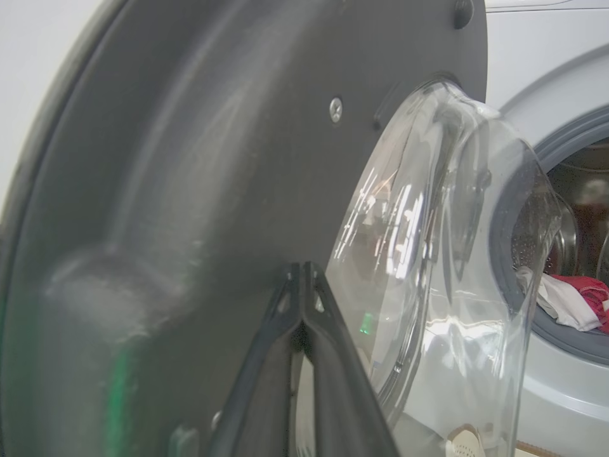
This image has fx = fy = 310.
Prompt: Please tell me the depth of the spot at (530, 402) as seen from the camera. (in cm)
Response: 47.6cm.

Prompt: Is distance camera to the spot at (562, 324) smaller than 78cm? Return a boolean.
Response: True

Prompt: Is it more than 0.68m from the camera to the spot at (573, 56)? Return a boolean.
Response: False

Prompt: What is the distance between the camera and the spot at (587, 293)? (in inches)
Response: 18.5in.

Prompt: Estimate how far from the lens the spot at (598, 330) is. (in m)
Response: 0.442m.

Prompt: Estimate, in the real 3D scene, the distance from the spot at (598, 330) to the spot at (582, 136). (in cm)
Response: 29.4cm.

